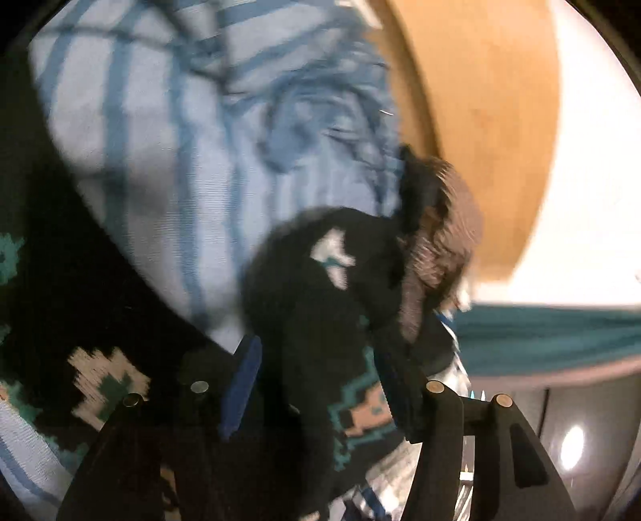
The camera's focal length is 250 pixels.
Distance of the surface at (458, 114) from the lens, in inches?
16.4 in.

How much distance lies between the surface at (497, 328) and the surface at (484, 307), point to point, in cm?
14.2 cm.

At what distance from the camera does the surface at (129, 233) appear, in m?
0.098 m.

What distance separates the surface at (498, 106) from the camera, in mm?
340 mm.

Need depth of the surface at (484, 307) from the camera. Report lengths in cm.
110.9 cm.

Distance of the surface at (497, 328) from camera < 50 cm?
No.

